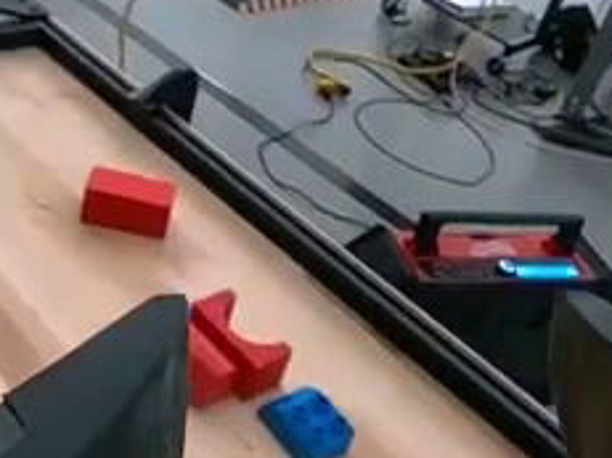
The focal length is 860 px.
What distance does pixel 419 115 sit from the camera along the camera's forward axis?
2.91m

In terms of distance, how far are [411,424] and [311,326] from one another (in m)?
0.09

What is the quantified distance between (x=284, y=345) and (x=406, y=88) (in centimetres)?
261.2

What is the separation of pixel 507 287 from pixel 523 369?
237 mm

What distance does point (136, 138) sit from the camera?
695 millimetres

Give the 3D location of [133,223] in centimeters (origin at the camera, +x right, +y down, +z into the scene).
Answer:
(-12.0, -0.4, 59.5)

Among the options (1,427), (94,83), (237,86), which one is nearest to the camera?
(1,427)

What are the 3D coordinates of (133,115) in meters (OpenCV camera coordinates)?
(-0.144, -0.095, 0.708)

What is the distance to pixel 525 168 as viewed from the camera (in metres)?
2.81

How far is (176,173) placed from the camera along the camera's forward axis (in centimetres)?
67.3

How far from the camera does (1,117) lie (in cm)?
66.7

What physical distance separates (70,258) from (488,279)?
1.03 metres

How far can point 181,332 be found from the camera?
0.10m

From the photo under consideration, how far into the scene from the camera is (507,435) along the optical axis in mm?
541

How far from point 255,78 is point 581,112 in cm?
125.4

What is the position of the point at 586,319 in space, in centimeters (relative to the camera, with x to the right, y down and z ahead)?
(3.1, 1.0, 9.6)

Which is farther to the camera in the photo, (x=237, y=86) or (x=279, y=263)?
(x=237, y=86)

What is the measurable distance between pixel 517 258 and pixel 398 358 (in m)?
1.03

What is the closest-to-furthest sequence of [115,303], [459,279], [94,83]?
1. [115,303]
2. [94,83]
3. [459,279]

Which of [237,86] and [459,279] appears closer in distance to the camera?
[459,279]

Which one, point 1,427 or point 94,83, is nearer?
point 1,427

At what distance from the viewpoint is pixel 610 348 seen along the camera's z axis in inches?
3.49

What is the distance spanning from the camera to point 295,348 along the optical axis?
552 millimetres
